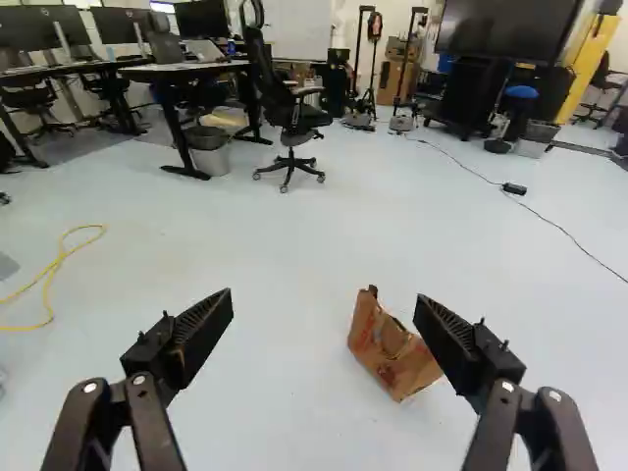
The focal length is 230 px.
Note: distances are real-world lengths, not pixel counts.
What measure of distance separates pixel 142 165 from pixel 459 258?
2.99 meters

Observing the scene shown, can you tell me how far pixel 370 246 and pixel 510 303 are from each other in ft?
2.60

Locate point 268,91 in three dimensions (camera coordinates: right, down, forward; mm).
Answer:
(-395, -1131, 1699)

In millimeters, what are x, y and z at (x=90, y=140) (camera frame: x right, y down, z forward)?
(-2992, -1370, 2943)

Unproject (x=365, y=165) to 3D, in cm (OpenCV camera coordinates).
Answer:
(46.6, -87.8, 253.2)

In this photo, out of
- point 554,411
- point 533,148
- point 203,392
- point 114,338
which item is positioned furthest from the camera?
point 533,148

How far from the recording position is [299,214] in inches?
69.95

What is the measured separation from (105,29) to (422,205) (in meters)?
3.58

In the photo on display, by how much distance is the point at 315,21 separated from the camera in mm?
4034

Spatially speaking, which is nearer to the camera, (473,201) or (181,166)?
(473,201)

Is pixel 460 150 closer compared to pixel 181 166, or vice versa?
pixel 181 166

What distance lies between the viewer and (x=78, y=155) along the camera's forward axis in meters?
2.56

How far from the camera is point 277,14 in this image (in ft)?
13.55

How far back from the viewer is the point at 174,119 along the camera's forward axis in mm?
1826

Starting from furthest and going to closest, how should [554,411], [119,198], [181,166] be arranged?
[181,166], [119,198], [554,411]

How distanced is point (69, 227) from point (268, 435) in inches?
75.13

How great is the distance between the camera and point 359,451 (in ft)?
2.46

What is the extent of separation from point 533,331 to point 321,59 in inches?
205.14

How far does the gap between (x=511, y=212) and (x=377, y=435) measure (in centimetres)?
195.9

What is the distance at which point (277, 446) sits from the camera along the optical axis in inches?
29.85

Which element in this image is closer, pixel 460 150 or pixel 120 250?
pixel 120 250

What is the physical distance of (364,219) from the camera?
1.75 m

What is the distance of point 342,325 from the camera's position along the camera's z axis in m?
1.09
